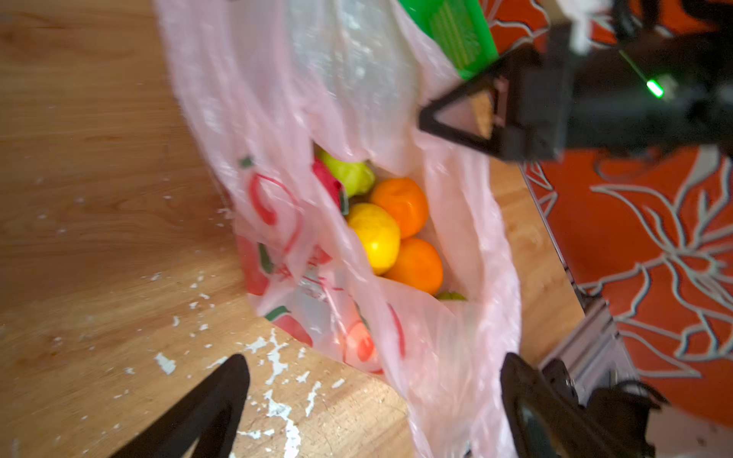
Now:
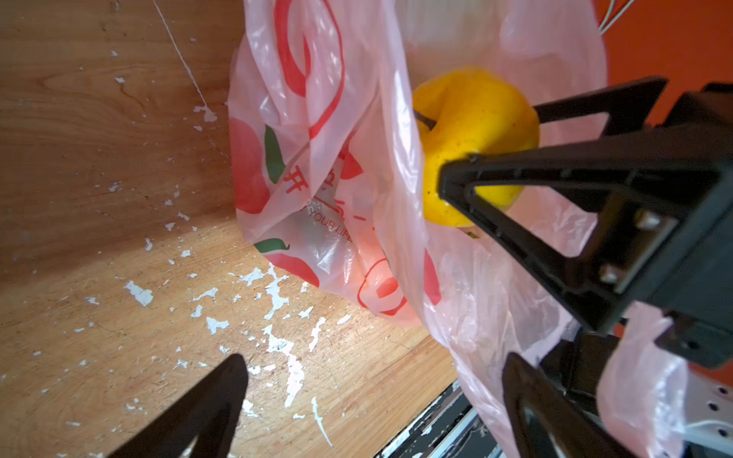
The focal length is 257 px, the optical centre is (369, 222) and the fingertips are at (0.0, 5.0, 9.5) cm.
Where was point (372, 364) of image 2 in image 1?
[368, 430]
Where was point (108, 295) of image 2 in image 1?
[142, 365]
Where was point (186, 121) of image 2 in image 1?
[211, 221]
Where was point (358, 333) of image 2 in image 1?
[352, 396]
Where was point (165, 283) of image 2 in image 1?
[186, 353]
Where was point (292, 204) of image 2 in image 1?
[285, 288]
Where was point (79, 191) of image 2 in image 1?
[131, 282]
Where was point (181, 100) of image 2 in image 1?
[208, 206]
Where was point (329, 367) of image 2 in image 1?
[324, 432]
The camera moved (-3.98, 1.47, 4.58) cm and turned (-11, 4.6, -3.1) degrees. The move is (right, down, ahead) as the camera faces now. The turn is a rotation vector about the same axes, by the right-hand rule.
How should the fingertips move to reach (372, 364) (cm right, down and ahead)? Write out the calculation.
In image 1: (368, 430)
Lens distortion: small
With the camera's turn undone = (368, 430) rotated by (11, -4.6, 3.1) degrees = (340, 358)
Shift in x = 340 - 372 = -32 px
Pixels from centre = 340 - 369 = -29 px
Depth = (focal length * move right - pixels from centre * move ahead) / shift = (257 * (-3.98) - (-29) * 4.58) / (-32) = (-1022.86 - (-132.82)) / (-32) = -890.04 / (-32) = 27.8 cm
Right of the camera ~ 0.3 cm
Down from the camera ~ 14.5 cm
Offset = (right, down, depth) - fingertips = (0.3, 14.5, 27.8) - (0.0, 5.0, 9.5) = (0.3, 9.5, 18.3) cm
Would closing now pinch that exact spot? no
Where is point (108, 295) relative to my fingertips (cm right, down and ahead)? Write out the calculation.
In image 1: (142, 365)
Lens distortion: small
With the camera's turn undone = (142, 365) rotated by (11, -4.6, 3.1) degrees = (117, 302)
Shift in x = 117 - 108 = 9 px, too small to triangulate
Depth by eye ~ 17.9 cm
Right of the camera ~ -18.3 cm
Down from the camera ~ 4.8 cm
Offset = (right, down, depth) - fingertips = (-18.3, 4.8, 17.9) - (0.0, 5.0, 9.5) = (-18.3, -0.2, 8.4) cm
Would closing now pinch that exact spot? no
